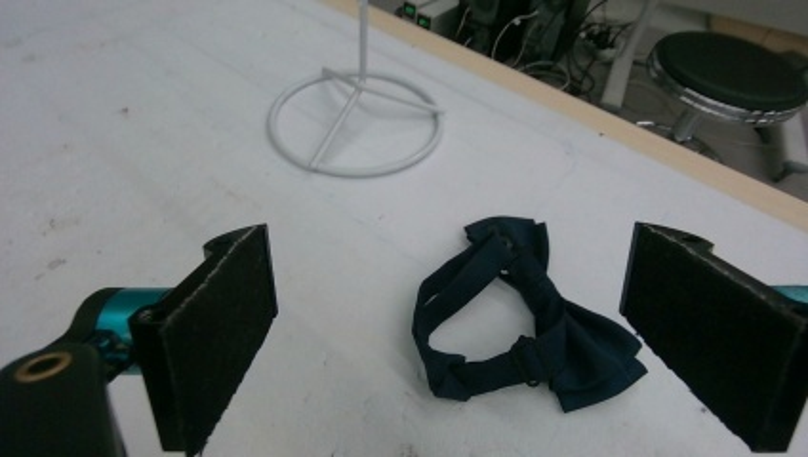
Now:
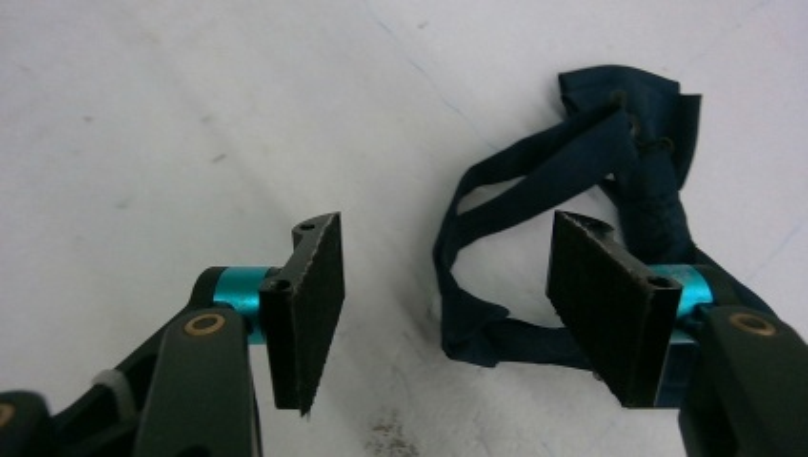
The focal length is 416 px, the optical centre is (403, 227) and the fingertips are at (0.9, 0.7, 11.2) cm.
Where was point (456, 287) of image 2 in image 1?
[430, 350]
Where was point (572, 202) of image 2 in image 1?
[486, 291]
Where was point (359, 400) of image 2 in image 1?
[386, 443]
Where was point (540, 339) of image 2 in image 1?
[489, 371]
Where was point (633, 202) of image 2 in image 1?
[523, 284]
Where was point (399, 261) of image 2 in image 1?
[393, 350]
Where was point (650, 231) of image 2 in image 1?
[537, 295]
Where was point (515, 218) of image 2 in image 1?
[455, 306]
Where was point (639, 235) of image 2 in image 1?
[532, 299]
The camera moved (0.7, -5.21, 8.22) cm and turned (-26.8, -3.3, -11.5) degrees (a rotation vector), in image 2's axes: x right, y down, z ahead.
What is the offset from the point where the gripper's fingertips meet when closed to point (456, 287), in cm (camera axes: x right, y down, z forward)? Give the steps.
Match in image 1: (430, 350)
Lens distortion: small
Corrected for the turn = (430, 350) rotated by (26.8, 3.3, 11.5) degrees = (448, 158)
Parallax in y = 158 - 287 = -129 px
Pixels from centre = 158 - 227 = -69 px
Depth = (focal length · move down - pixels from centre · move ahead) / parallax = (416 · (-5.21) - (-69) · 8.22) / (-129) = (-2167.36 - (-567.18)) / (-129) = -1600.18 / (-129) = 12.4 cm
Right of the camera = (x - centre x) · depth / focal length = (456 - 403) · 12.4 / 416 = 1.6 cm
Down from the camera = (y - centre y) · depth / focal length = (287 - 227) · 12.4 / 416 = 1.8 cm
From the fingertips = (right, down, depth) - fingertips = (1.6, 1.8, 12.4) - (0.9, 0.7, 11.2) = (0.7, 1.1, 1.2) cm
Between the fingers? maybe
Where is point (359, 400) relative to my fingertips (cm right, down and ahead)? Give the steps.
Match in image 1: (386, 443)
Lens distortion: small
Corrected for the turn = (386, 443) rotated by (26.8, 3.3, 11.5) degrees = (391, 228)
Parallax in y = 228 - 400 = -172 px
Pixels from centre = 228 - 227 = 1 px
Depth = (focal length · move down - pixels from centre · move ahead) / parallax = (416 · (-5.21) - 1 · 8.22) / (-172) = (-2167.36 - 8.22) / (-172) = -2175.58 / (-172) = 12.6 cm
Right of the camera = (x - centre x) · depth / focal length = (359 - 403) · 12.6 / 416 = -1.3 cm
Down from the camera = (y - centre y) · depth / focal length = (400 - 227) · 12.6 / 416 = 5.2 cm
From the fingertips = (right, down, depth) - fingertips = (-1.3, 5.2, 12.6) - (0.9, 0.7, 11.2) = (-2.2, 4.5, 1.4) cm
Between the fingers? no
